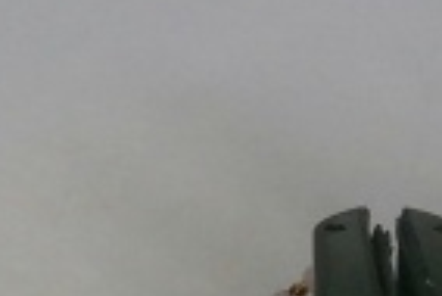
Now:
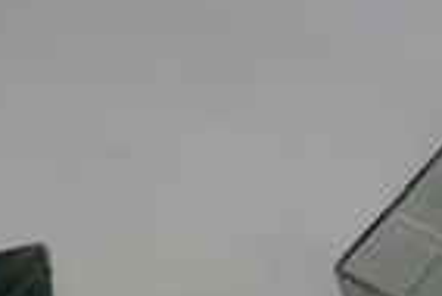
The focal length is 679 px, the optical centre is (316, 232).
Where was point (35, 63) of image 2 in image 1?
out of view
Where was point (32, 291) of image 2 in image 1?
on the gripper
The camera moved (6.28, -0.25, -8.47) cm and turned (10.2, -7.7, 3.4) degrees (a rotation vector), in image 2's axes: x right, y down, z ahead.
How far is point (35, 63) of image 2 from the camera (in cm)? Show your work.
Match in image 1: out of view, so can't triangulate
Depth ≈ 38.2 cm
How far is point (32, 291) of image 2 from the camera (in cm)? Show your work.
Match in image 1: it moves with the camera, so can't triangulate
Depth ≈ 7.8 cm
